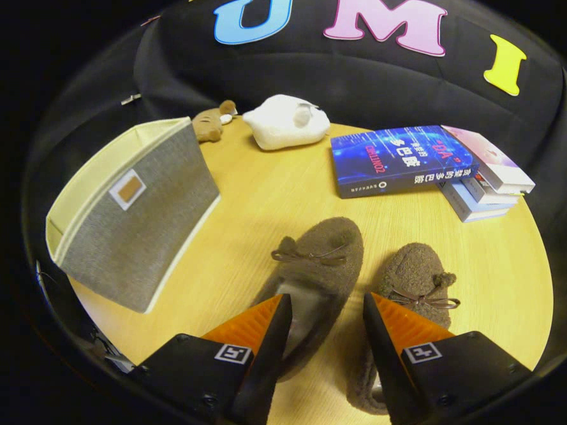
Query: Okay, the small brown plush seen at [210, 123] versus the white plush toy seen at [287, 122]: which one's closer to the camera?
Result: white plush toy
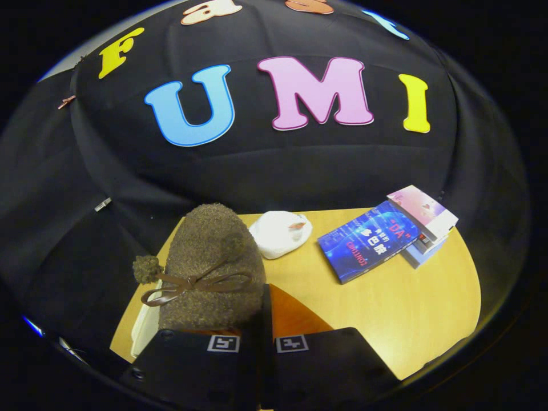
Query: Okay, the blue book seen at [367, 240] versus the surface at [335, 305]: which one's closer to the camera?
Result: surface at [335, 305]
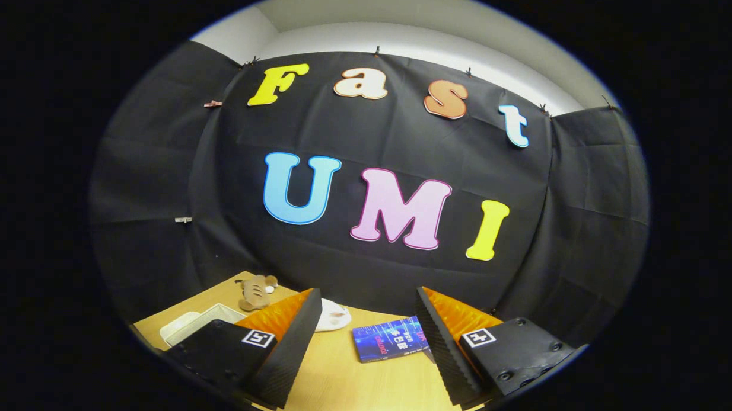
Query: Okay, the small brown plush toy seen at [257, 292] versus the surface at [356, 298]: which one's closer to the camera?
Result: small brown plush toy seen at [257, 292]
